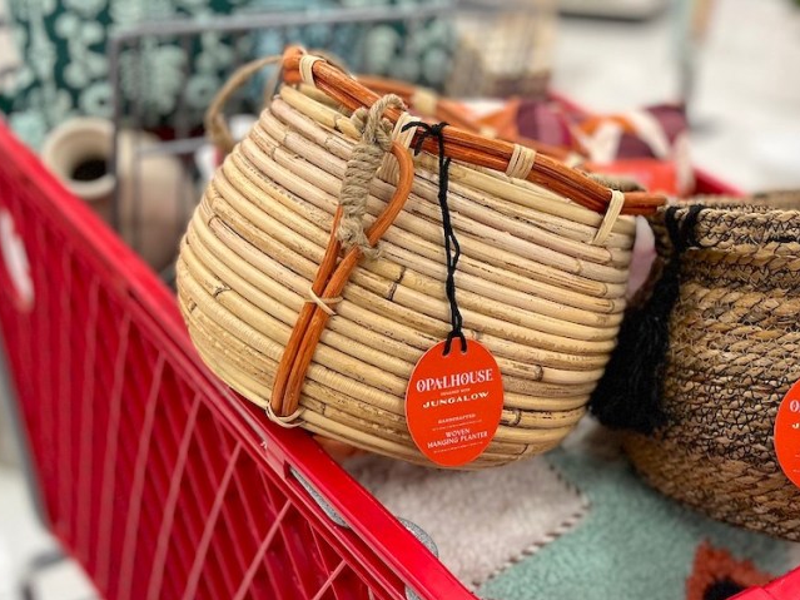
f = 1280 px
Q1. Give an estimate of the overall length of the black tassel on basket. Give it in millimeters.
A1. 154 mm.

Q2. Judging by the image, how wide do you think the black tassel on basket is in millimeters?
A2. 34 mm.

Q3. What's the orange hang tag at (453, 402)'s width in millimeters?
A3. 57 mm.

Q4. I want to know how far the orange hang tag at (453, 402) is from the black tassel on basket at (645, 338). Give it in millimeters.
A4. 160 mm.

